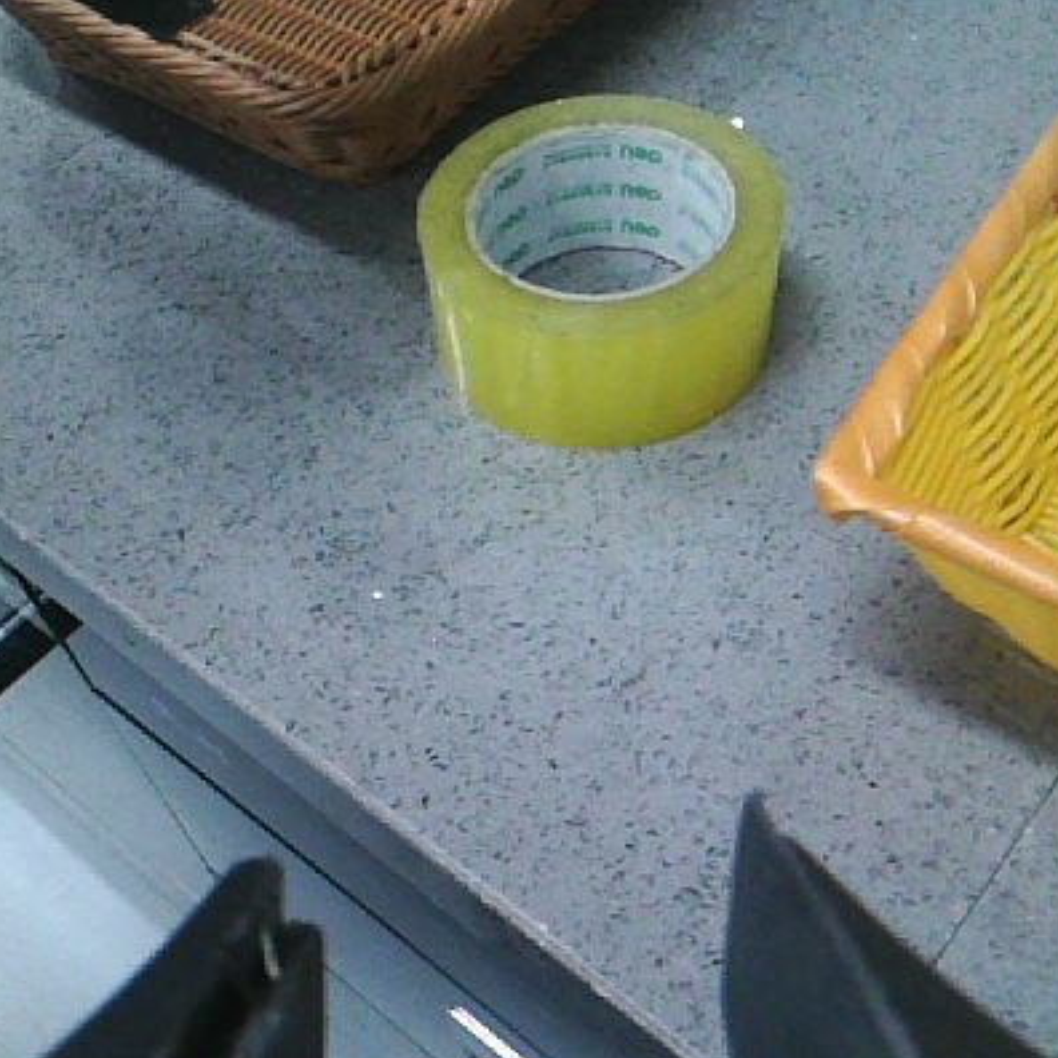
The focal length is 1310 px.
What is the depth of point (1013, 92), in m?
0.492
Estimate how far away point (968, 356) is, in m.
0.330
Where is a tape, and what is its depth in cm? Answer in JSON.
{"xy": [647, 191], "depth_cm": 43.6}
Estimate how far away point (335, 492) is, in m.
0.406
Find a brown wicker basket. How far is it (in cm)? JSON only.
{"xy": [370, 102], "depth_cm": 41.9}
